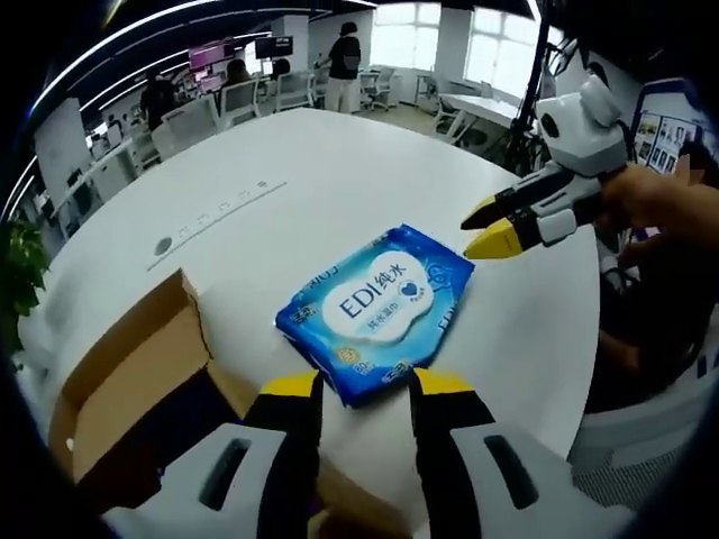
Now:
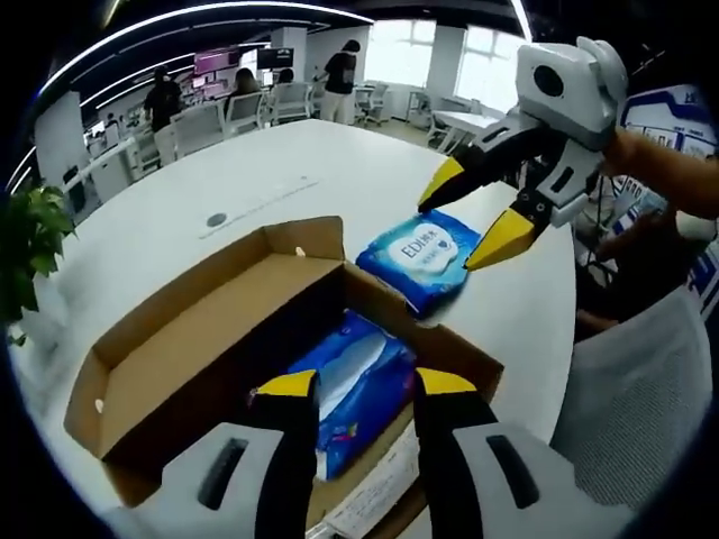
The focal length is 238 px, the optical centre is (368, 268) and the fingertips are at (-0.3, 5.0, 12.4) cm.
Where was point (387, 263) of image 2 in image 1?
[315, 328]
